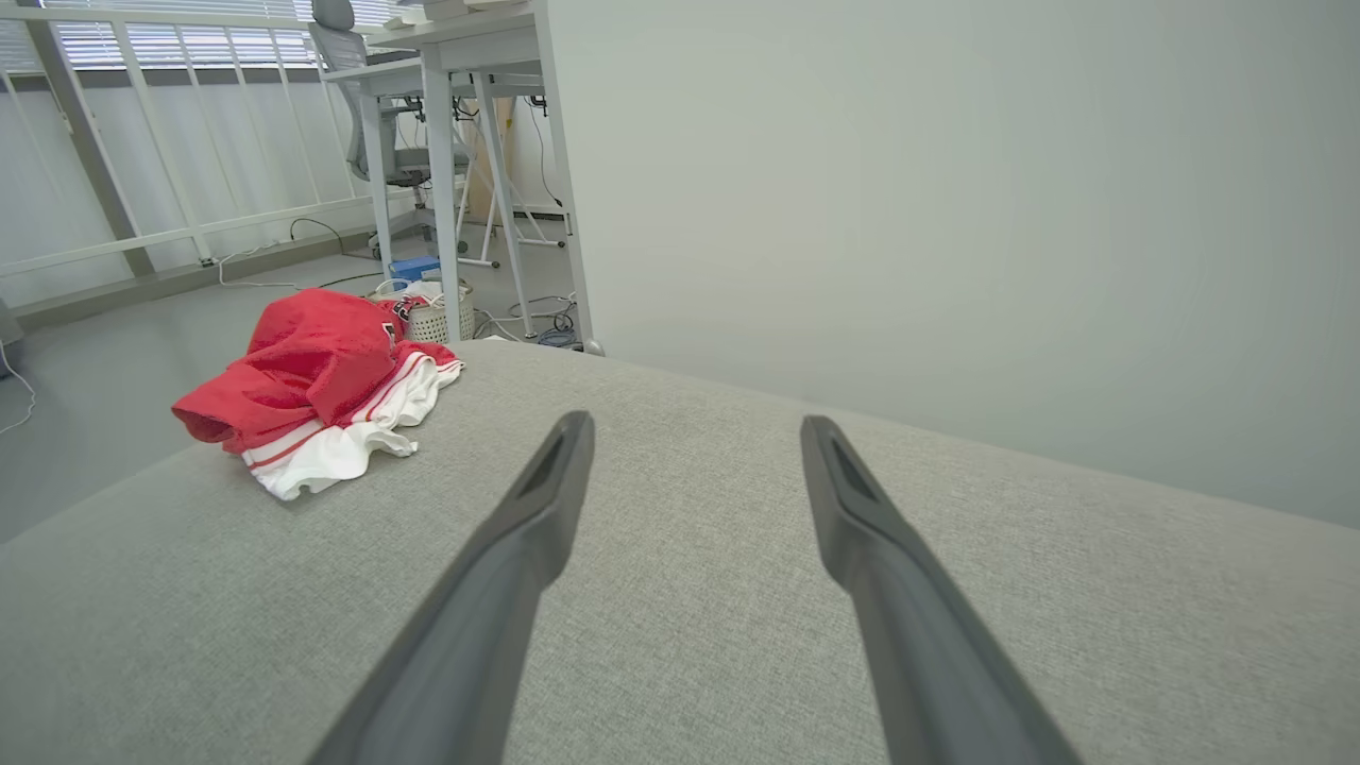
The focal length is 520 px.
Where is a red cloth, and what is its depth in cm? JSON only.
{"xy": [327, 349], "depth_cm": 39.5}
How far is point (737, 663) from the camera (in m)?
0.228
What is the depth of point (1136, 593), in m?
0.250
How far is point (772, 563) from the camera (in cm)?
27.6
